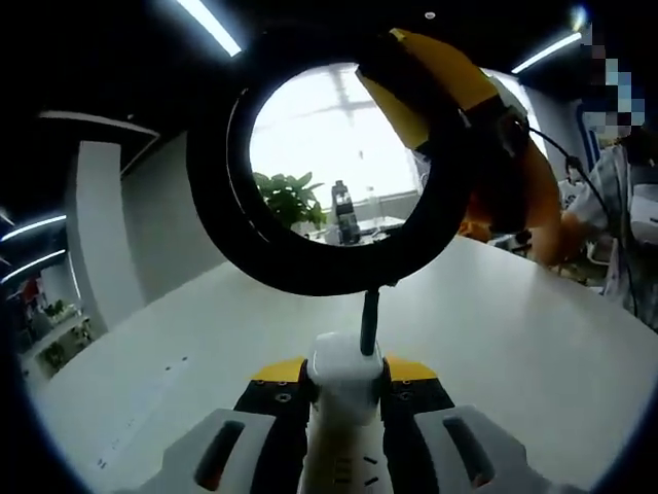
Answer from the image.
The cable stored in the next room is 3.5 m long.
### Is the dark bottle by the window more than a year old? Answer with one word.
Unknown

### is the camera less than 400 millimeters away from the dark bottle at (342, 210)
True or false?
False

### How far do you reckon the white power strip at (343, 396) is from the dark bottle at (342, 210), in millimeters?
That's roughly 741 millimeters.

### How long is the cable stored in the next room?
The cable in the next room is 3.5 m long.

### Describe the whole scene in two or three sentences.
This is a wide-angle view across a white table, with a gripper's jaws at the bottom holding something white. A large black ring fills the upper middle, and a leafy green plant, a dark bottle and a bright window can be seen through it. The room has a dark ceiling with strip lights, and a person is at the right.

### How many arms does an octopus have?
An octopus has eight arms.

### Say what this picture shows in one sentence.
A gripper holds a white object over a white table in a bright indoor room, with a large black ring in front of the view.

